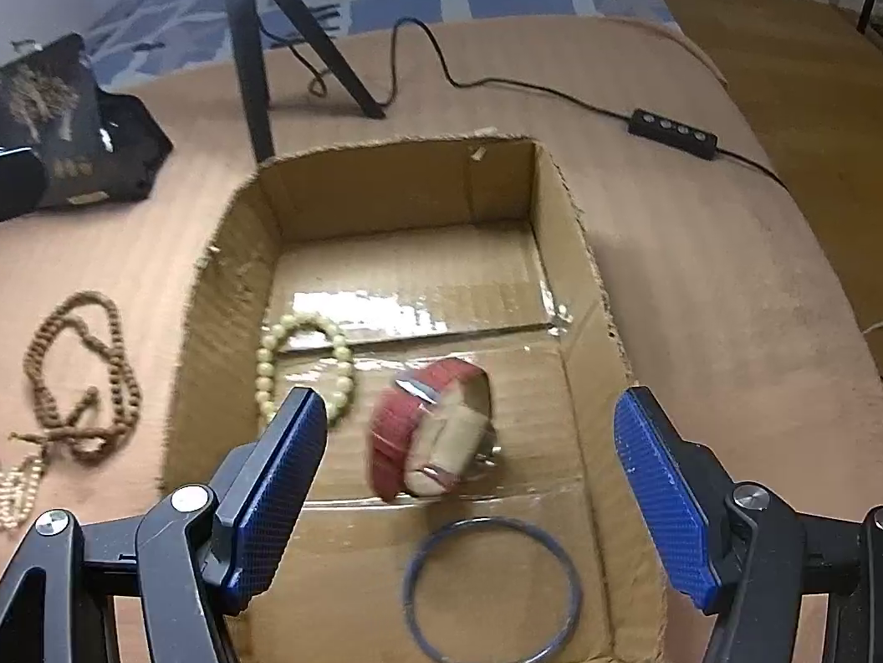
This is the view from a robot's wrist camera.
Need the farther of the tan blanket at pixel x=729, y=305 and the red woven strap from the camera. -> the tan blanket
